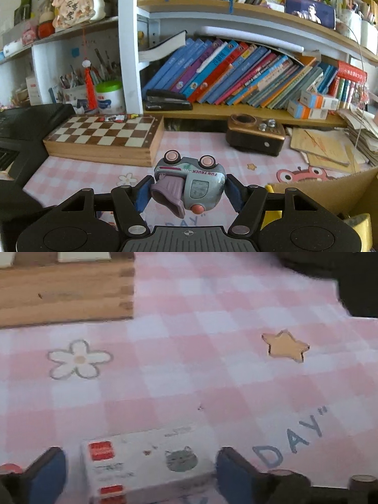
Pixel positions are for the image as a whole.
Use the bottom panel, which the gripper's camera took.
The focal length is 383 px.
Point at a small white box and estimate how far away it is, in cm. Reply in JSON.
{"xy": [150, 473], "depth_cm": 15.4}
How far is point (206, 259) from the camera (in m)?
0.351
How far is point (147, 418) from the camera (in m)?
0.197
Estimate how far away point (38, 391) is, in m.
0.209
